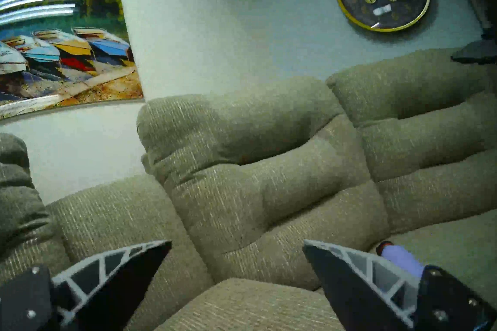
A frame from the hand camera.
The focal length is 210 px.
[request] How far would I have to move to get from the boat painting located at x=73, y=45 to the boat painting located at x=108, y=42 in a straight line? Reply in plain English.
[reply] The distance from the boat painting located at x=73, y=45 to the boat painting located at x=108, y=42 is 0.148 metres.
